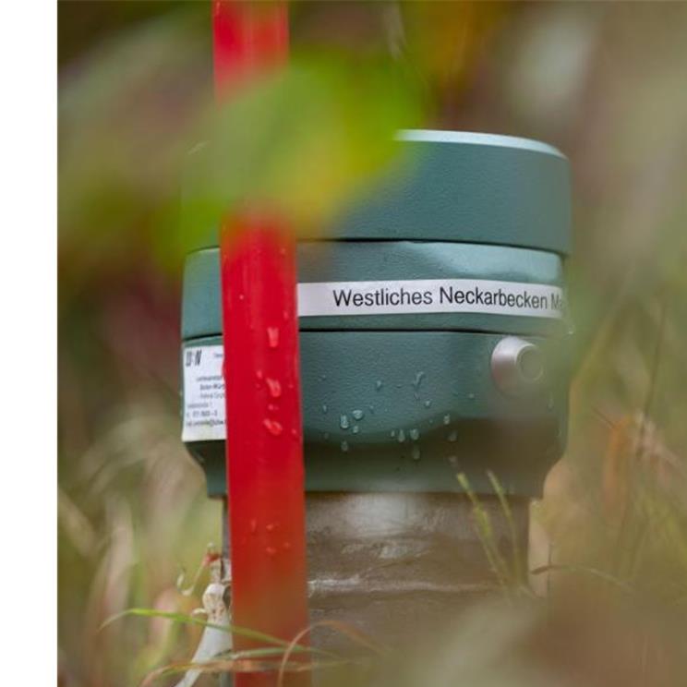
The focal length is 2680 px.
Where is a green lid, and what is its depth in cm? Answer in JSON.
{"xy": [468, 193], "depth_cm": 97.1}
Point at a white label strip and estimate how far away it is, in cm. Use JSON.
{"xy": [428, 298], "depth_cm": 96.1}
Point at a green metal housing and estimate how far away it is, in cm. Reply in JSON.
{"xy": [426, 357], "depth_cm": 96.2}
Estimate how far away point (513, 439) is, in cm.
99.0
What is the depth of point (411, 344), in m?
0.96
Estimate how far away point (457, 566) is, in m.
0.99
